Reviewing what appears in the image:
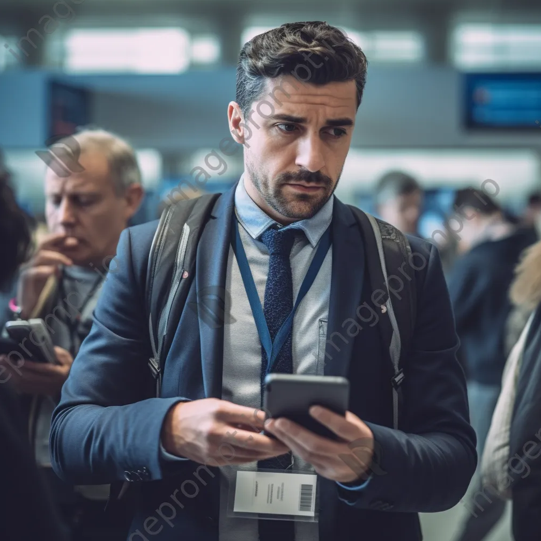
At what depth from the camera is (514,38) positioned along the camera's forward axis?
27.9 ft

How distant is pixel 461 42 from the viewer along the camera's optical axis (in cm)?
854

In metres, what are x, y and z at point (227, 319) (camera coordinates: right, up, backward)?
(-0.10, -0.11, -1.60)

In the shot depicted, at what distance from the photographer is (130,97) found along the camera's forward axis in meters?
8.04

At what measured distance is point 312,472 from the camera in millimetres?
1553

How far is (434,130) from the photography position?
794cm

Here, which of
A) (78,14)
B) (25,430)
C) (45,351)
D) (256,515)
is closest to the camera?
(25,430)

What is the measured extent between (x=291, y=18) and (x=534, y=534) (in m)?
7.79

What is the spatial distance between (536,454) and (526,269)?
2.23 feet

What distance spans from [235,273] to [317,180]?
0.96 ft

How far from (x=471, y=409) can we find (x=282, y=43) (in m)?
3.63

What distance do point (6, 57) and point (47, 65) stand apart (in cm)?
51

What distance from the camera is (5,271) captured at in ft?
4.79

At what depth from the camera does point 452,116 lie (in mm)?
7945

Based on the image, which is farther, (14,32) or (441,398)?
(14,32)

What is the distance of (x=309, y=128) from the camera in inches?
63.2

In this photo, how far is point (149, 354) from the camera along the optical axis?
1.63m

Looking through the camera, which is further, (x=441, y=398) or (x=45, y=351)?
(x=45, y=351)

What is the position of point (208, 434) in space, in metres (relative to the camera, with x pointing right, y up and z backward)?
(-0.12, -0.32, -1.34)

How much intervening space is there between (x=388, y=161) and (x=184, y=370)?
7762 millimetres

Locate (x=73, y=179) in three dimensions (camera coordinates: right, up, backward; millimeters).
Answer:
(-699, 322, -2462)

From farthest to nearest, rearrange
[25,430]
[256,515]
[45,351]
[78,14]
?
1. [78,14]
2. [45,351]
3. [256,515]
4. [25,430]

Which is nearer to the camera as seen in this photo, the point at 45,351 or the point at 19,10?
the point at 45,351
